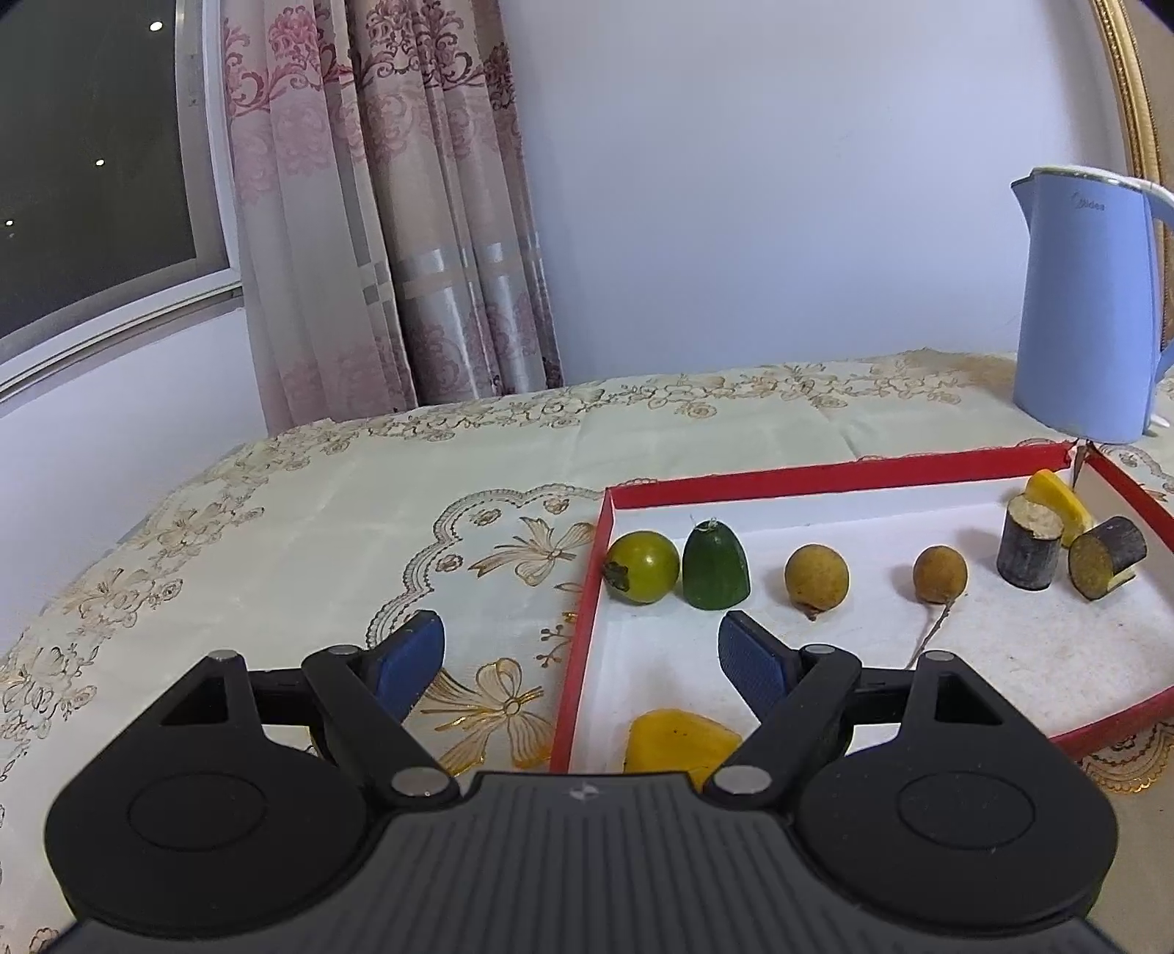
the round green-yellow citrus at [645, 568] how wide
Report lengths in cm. 3.5 centimetres
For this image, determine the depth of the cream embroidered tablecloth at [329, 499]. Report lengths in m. 0.432 metres
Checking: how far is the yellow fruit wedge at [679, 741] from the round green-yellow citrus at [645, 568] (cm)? 9.6 centimetres
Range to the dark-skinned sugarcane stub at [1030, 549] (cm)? 19.7 centimetres
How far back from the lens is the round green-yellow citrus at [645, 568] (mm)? 245 millimetres
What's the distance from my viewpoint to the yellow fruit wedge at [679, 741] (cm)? 15.9 centimetres
